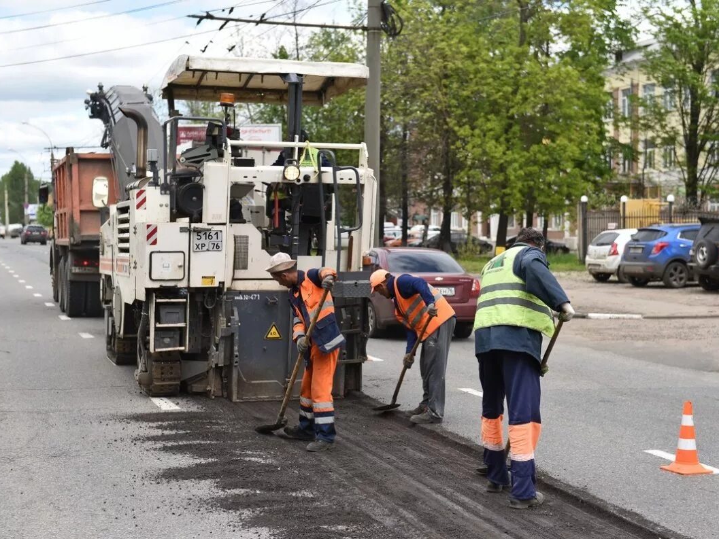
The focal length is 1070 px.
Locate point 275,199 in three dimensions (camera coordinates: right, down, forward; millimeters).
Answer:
(-815, -683, 10436)

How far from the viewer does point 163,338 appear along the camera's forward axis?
1028 cm

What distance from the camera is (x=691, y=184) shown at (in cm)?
4829

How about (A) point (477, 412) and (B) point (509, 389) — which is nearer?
(B) point (509, 389)

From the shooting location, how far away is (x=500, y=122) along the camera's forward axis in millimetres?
39826

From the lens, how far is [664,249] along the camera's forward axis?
2702 centimetres

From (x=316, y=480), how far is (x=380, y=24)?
13556 millimetres

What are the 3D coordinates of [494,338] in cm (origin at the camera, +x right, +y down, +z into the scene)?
(85, 44, 673)

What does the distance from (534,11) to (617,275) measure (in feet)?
54.1

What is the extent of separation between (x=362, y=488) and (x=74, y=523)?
1.84 m

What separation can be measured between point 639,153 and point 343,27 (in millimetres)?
34593

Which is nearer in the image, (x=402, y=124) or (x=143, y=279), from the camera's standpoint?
(x=143, y=279)

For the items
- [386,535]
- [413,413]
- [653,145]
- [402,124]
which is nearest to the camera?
[386,535]

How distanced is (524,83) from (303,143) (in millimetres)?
30776

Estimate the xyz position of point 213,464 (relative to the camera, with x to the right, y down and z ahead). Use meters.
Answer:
(-1.04, 1.39, 7.66)

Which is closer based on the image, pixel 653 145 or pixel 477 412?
pixel 477 412

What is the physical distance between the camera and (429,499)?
668 cm

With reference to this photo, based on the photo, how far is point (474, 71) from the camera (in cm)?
3972

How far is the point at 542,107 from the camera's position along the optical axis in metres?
41.4

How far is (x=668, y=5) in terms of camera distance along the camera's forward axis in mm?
46444

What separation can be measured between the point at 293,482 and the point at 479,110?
34579mm

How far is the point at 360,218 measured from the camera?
10314 mm

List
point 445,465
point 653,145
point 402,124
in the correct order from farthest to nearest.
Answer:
1. point 653,145
2. point 402,124
3. point 445,465
